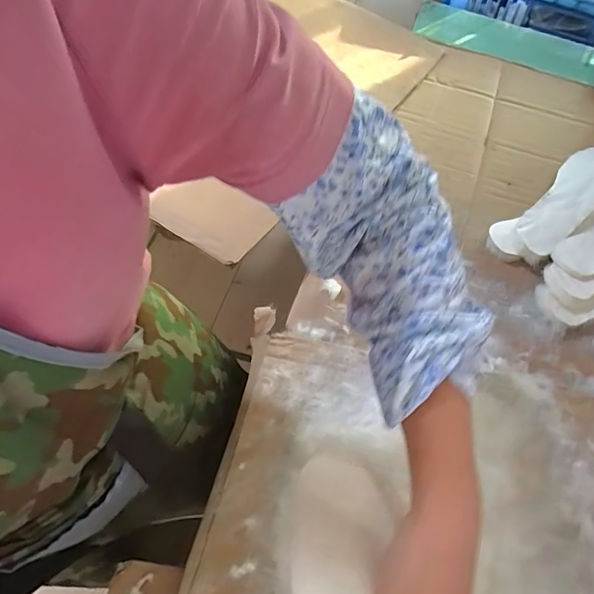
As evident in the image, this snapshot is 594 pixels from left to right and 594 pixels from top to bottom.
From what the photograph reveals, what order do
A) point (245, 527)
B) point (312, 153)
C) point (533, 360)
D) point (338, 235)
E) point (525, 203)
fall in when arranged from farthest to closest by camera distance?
point (525, 203)
point (533, 360)
point (245, 527)
point (338, 235)
point (312, 153)

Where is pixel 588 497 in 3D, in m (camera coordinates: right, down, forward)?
(0.280, 0.193, 0.372)

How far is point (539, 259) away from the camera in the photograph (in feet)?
1.768

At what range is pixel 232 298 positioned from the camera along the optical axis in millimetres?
1437

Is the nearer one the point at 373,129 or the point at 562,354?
the point at 373,129

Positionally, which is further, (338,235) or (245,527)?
(245,527)

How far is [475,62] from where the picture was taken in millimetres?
745

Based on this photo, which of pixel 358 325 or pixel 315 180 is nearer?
pixel 315 180

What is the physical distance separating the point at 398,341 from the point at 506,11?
942 mm

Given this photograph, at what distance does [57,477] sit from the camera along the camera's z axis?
288mm

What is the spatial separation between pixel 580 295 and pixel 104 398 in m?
0.515

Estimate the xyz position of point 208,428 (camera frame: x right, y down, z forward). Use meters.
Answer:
(-0.095, 0.153, 0.535)

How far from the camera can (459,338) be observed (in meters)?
0.238

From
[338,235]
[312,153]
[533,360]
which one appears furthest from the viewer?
[533,360]

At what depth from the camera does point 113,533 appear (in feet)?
1.631

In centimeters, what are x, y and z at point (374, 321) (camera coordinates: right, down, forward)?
(5.1, 1.6, 27.5)

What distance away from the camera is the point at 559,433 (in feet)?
1.323

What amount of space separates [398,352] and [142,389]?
9.81 inches

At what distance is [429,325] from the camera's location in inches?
9.69

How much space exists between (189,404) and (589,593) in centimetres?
42.7

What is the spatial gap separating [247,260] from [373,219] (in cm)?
116.0

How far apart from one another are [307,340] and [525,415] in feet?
0.820

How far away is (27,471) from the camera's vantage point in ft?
0.852
